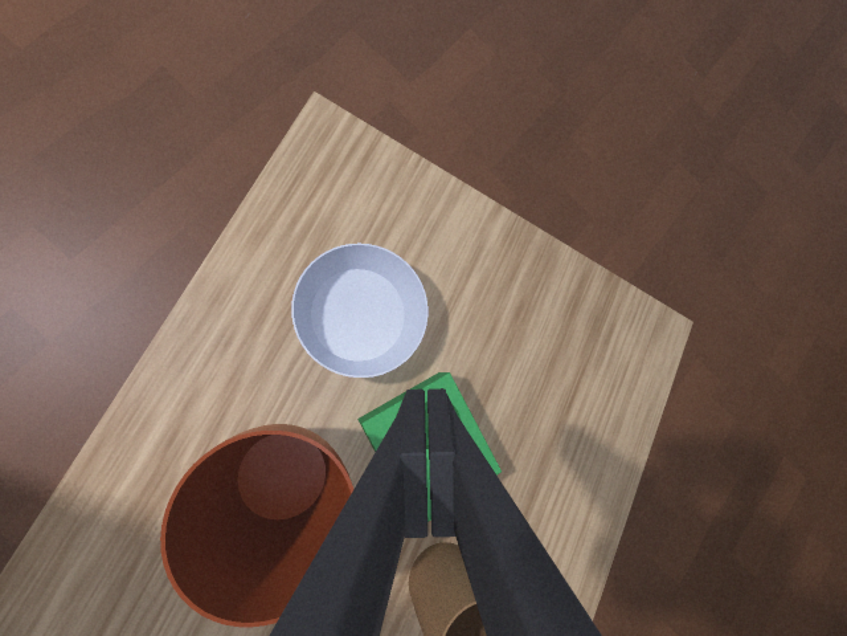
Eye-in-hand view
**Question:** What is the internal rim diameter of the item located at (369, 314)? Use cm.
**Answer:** ~9.4 cm.

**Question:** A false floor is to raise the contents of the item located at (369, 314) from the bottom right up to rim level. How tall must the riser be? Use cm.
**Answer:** ~2.8 cm.

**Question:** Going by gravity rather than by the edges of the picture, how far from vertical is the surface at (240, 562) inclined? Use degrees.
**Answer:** ~7°.

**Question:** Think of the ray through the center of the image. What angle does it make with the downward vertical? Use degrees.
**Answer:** ~15°.

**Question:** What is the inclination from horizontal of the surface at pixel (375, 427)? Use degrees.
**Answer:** ~1°.

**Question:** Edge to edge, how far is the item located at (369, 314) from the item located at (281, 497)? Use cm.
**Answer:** ~4.1 cm.

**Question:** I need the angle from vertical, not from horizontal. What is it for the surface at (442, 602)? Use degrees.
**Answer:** ~0°.

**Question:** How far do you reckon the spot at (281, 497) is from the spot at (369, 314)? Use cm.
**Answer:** ~14.5 cm.

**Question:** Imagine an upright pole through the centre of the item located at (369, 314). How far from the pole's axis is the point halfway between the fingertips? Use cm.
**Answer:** ~6.1 cm.

